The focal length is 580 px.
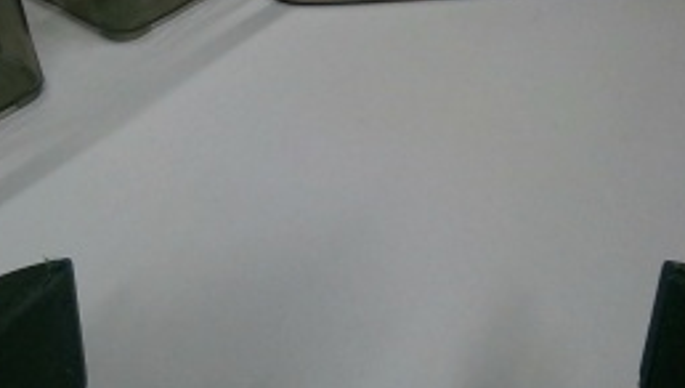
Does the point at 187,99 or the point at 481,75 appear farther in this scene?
the point at 481,75

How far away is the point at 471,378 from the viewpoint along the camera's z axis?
0.140 m

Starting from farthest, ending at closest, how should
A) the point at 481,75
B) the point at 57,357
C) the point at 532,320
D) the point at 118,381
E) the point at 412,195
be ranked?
the point at 481,75 > the point at 412,195 > the point at 532,320 > the point at 118,381 > the point at 57,357

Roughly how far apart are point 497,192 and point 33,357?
0.486 feet

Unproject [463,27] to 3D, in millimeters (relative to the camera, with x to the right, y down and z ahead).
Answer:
(50, -69, 252)

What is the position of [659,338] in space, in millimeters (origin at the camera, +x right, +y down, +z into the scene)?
(46, 21, 84)

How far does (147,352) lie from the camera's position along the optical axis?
5.25 inches

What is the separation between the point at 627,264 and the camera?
17.2 centimetres

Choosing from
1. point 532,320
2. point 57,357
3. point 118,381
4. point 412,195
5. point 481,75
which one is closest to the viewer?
point 57,357

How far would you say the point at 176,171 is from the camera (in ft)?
0.576

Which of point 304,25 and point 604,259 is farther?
point 304,25

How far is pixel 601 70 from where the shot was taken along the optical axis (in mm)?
241

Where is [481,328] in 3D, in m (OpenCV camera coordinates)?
(0.036, 0.035, 0.151)

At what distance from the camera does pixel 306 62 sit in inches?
8.74

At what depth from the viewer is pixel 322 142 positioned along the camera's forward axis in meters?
0.192

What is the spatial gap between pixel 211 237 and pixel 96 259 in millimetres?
31

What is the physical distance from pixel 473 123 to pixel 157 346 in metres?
0.132

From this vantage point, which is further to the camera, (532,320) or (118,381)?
(532,320)

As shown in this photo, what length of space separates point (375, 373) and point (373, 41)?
14.4 cm

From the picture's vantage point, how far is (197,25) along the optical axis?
230mm

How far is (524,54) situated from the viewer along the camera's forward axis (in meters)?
0.243

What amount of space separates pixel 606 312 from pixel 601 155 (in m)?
0.067

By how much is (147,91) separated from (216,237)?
0.228 feet
